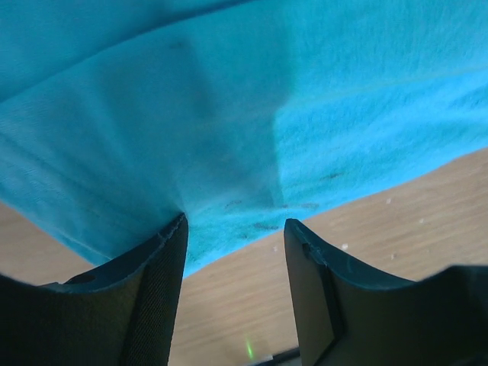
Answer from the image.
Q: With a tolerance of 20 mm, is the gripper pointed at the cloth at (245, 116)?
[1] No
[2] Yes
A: 1
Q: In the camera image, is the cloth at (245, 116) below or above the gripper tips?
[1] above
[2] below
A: 1
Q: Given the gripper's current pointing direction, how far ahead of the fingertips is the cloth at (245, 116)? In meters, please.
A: 0.012 m
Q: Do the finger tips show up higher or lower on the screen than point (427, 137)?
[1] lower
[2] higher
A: 1
